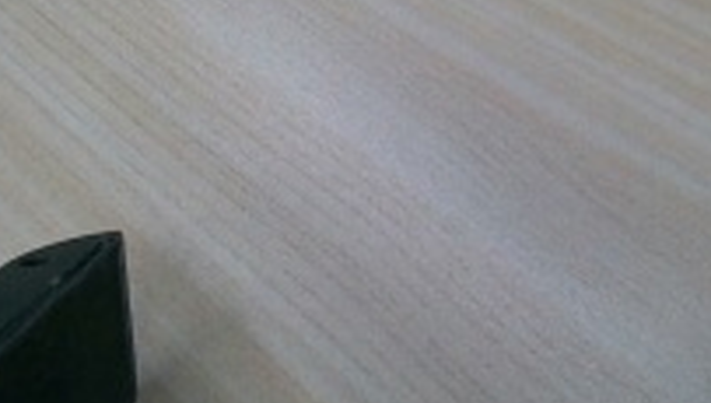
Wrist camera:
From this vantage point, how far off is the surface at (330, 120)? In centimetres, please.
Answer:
11.7 centimeters
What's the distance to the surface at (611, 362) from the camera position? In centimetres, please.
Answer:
9.7 centimeters
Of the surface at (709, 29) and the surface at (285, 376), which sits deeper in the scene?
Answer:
the surface at (709, 29)
